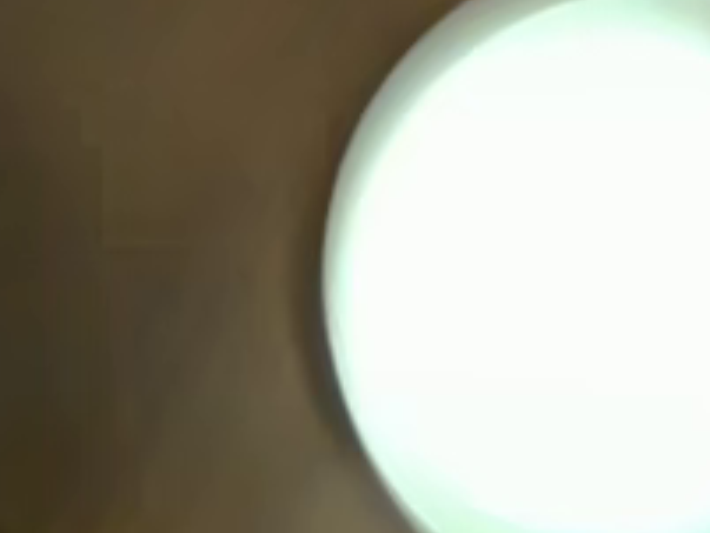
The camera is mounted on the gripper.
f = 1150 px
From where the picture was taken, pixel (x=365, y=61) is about 0.414 meters away.
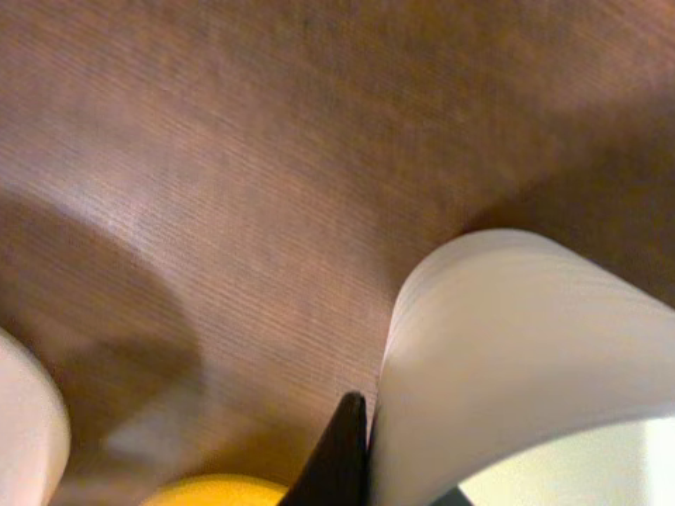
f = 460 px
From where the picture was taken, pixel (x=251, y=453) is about 0.175 meters away.
